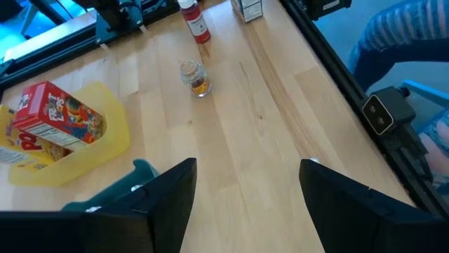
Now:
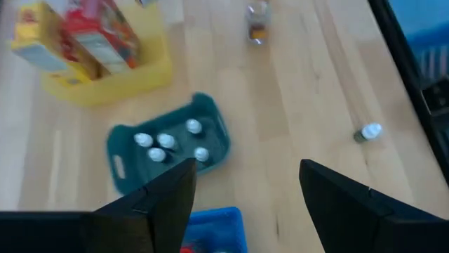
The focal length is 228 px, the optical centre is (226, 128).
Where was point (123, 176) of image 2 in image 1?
out of view
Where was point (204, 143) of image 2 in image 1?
hidden
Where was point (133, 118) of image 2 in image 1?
[96, 189]
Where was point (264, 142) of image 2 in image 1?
[213, 194]
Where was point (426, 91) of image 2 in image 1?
[366, 112]
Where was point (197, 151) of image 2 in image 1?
hidden
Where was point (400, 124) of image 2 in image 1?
[352, 151]
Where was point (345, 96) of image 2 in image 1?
[290, 131]
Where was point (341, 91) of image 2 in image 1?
[285, 126]
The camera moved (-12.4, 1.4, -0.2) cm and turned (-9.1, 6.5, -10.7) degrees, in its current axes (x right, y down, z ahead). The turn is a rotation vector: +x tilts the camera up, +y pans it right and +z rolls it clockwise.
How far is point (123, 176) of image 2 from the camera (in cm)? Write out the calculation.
Match in image 1: out of view, so can't triangulate
Depth by eye ≈ 29.9 cm
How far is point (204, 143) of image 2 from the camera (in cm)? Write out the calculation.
Match in image 1: hidden, so can't triangulate
Depth by eye ≈ 34.1 cm
